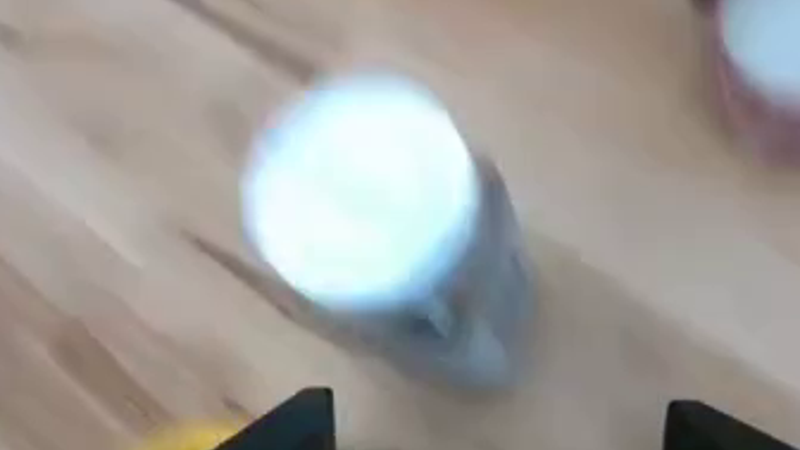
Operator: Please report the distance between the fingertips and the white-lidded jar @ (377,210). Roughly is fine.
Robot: Roughly 5 cm.
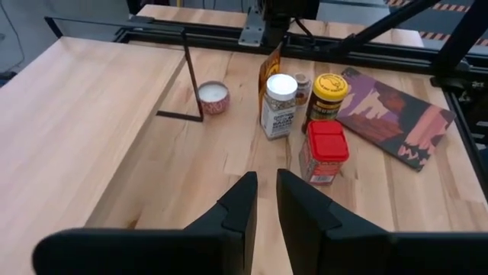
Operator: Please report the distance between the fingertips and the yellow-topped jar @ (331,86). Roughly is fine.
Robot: Roughly 28 cm.
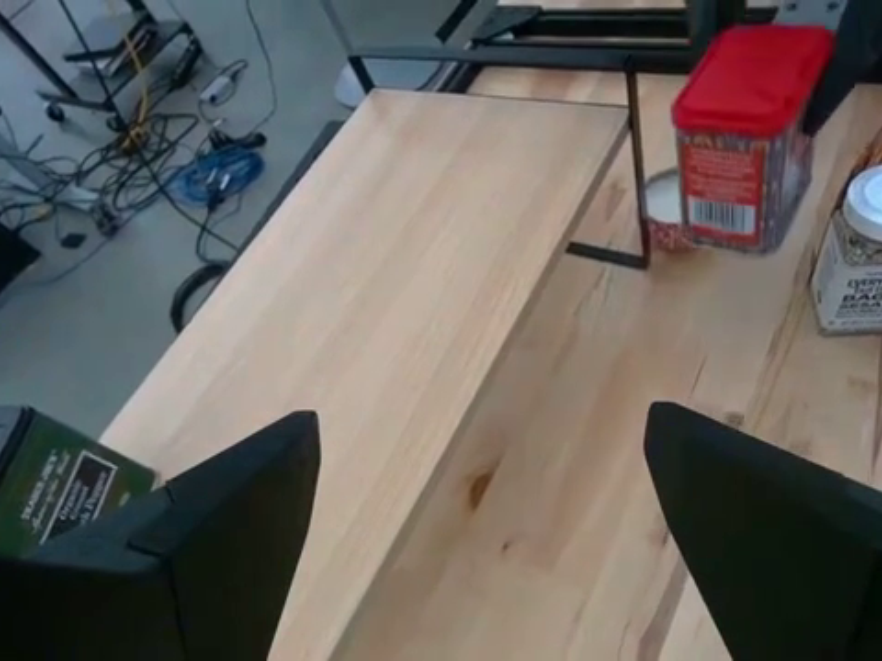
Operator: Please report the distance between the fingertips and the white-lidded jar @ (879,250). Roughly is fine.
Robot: Roughly 31 cm.
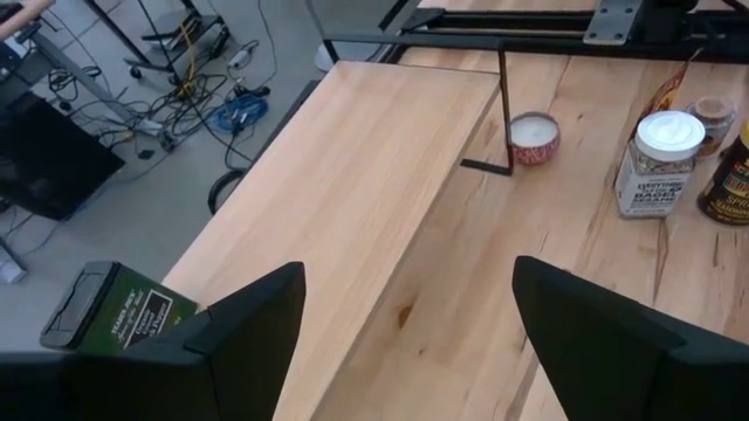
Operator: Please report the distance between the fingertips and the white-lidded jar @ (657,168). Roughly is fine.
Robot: Roughly 31 cm.
